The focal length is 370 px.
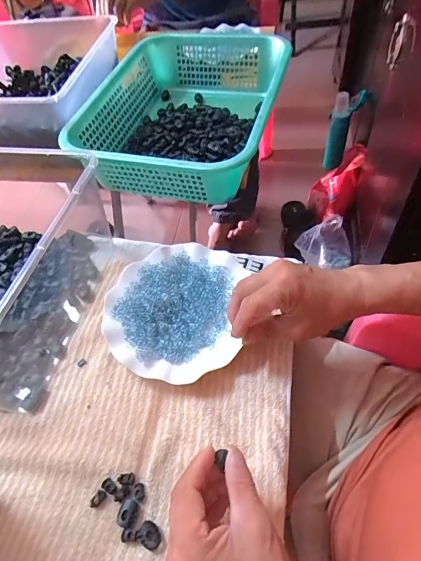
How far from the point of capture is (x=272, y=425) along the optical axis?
1.208 ft

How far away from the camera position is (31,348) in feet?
1.461

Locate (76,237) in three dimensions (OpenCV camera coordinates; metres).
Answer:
(-0.197, -0.064, 0.540)

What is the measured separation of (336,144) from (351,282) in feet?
3.545

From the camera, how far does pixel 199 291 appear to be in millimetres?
449

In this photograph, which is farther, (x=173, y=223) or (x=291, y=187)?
(x=291, y=187)

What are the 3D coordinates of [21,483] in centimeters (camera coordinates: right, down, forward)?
(-18.7, 20.2, 36.5)

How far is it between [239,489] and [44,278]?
371 millimetres

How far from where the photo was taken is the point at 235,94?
0.732 meters

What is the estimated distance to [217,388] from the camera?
0.396 m

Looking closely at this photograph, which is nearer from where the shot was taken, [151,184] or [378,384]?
[378,384]

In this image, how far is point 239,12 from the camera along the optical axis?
1220 millimetres

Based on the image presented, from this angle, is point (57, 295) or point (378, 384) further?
point (57, 295)

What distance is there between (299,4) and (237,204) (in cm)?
178.7

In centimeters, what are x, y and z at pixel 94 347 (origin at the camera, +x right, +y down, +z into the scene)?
(-13.9, 8.1, 44.1)

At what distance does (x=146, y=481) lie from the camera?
1.147 feet

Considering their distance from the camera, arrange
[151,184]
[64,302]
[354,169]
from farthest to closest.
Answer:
[354,169] > [151,184] > [64,302]

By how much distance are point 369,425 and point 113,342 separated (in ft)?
0.993

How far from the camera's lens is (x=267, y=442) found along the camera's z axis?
1.178ft

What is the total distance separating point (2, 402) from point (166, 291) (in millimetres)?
218

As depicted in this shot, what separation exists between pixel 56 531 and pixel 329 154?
133.5 centimetres

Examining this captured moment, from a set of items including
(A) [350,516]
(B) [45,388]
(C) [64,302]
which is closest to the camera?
(A) [350,516]

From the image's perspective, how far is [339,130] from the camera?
1.225 metres
